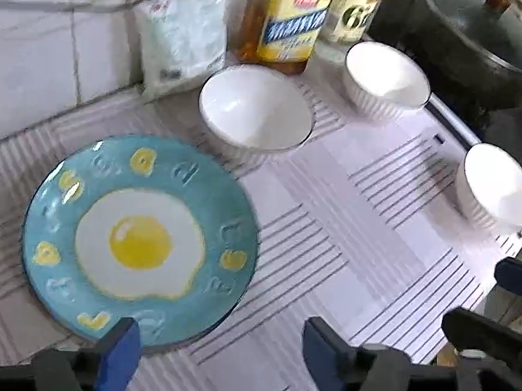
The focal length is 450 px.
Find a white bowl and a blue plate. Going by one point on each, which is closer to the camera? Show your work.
White bowl: pixel (387, 84), depth ≈ 56.3 cm
Blue plate: pixel (139, 226), depth ≈ 40.9 cm
Depths: 40.9 < 56.3
Closer to the camera: blue plate
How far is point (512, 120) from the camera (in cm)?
76.1
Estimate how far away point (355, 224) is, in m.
0.469
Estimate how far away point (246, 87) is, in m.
0.483
